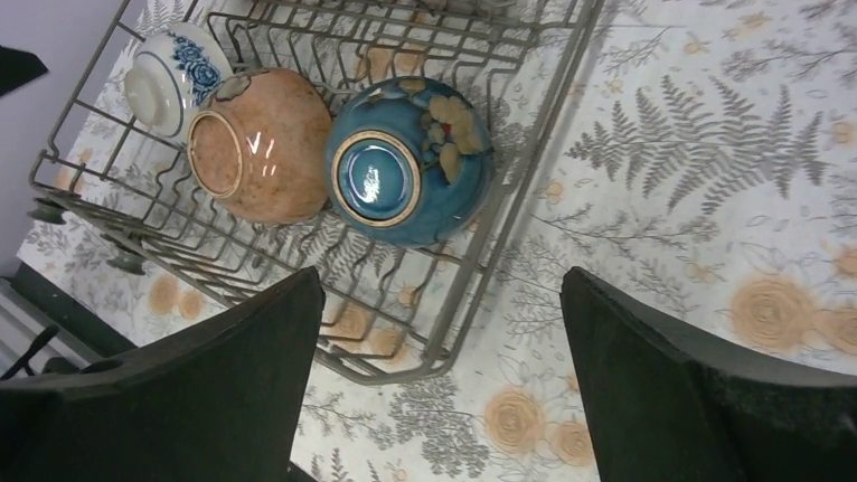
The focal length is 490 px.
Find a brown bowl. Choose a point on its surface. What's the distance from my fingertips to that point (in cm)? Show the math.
Where the fingertips would meet: at (440, 278), depth ≈ 14.9 cm
Brown bowl: at (259, 130), depth ≈ 34.2 cm
Ahead = object depth - fingertip depth = 34.2 - 14.9 = 19.3 cm
Right of the fingertips ≈ -13.0 cm
Down from the fingertips ≈ -8.1 cm
Straight-line distance = √(ahead² + right² + down²) = √(19.3² + (-13.0)² + (-8.1)²) = 24.6 cm
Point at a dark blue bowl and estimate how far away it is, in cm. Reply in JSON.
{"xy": [410, 168], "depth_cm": 29.2}
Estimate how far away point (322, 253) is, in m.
0.414
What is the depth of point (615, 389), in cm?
10.1
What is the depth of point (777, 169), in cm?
30.5
